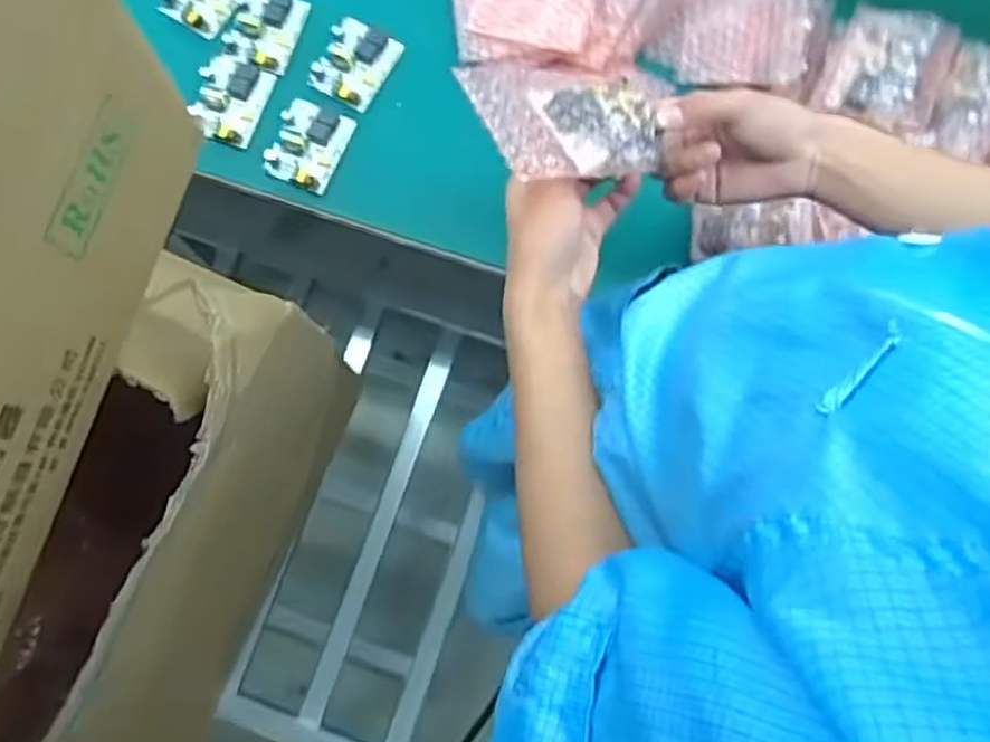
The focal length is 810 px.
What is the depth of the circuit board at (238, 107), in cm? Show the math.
Edges: (246, 59), (213, 141)
True size ≈ 8.4 cm
Apparent size = √((246 − 213)² + (141 − 59)²) = 88 px
Distance = focal length × true size ÷ apparent size = 810 × 8.4 ÷ 88 = 77.3 cm
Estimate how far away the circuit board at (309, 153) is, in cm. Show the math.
Edges: (326, 107), (292, 186)
True size ≈ 8.1 cm
Apparent size = √((326 − 292)² + (186 − 107)²) = 86 px
Distance = focal length × true size ÷ apparent size = 810 × 8.1 ÷ 86 = 76.3 cm
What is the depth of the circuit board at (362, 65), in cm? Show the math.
Edges: (374, 27), (334, 101)
True size ≈ 8.0 cm
Apparent size = √((374 − 334)² + (101 − 27)²) = 84 px
Distance = focal length × true size ÷ apparent size = 810 × 8.0 ÷ 84 = 77.1 cm
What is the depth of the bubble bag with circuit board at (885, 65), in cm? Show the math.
Edges: (910, 11), (866, 124)
True size ≈ 10.6 cm
Apparent size = √((910 − 866)² + (124 − 11)²) = 121 px
Distance = focal length × true size ÷ apparent size = 810 × 10.6 ÷ 121 = 71.0 cm
